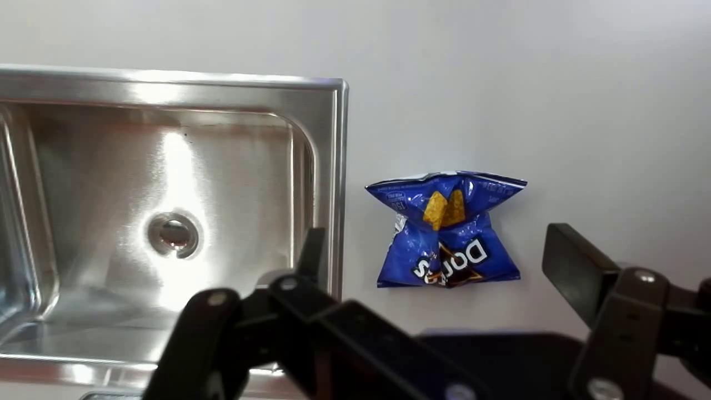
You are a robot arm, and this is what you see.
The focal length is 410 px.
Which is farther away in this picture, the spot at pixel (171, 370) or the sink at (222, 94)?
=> sink at (222, 94)
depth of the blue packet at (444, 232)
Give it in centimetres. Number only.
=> 36.8
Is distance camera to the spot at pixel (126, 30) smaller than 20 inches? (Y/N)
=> Y.
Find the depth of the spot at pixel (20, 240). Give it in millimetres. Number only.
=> 523
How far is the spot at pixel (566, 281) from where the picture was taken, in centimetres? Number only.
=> 14.3
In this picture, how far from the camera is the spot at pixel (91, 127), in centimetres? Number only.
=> 50.6
